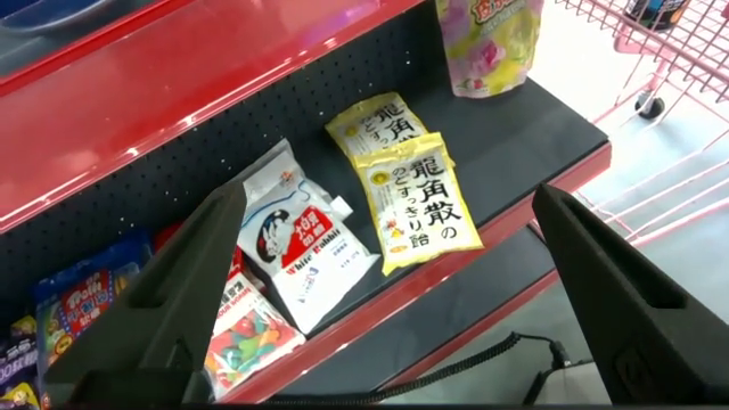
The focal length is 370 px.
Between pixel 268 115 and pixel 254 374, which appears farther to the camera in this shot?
pixel 268 115

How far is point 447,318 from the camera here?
0.840 meters

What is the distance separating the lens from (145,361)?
0.067 metres

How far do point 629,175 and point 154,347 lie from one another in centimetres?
123.3

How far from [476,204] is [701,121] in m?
0.979

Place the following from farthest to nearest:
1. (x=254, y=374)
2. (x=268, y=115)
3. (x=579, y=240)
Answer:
(x=268, y=115) > (x=254, y=374) > (x=579, y=240)

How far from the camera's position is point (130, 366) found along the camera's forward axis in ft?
0.216

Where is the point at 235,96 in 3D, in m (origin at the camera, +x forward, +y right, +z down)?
(0.145, -0.050, -0.045)

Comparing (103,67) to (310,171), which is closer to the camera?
(103,67)

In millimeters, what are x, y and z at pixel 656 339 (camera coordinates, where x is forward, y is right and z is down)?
(74, 58, 25)

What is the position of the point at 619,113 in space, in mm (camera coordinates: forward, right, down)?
(1079, 735, -290)

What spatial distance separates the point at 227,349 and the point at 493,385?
2.202ft

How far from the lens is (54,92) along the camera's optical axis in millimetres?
122

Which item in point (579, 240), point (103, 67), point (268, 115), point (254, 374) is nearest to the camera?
point (579, 240)

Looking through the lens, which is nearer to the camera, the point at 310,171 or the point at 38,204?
the point at 38,204

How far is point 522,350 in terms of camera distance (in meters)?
0.903

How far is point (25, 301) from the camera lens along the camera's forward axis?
561mm

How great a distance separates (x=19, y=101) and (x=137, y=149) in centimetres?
3.4

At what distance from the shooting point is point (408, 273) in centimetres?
49.9

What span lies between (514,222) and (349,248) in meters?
0.240

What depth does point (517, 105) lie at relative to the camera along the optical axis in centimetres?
59.2

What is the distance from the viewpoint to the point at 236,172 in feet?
1.976

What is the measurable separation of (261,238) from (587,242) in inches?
17.77
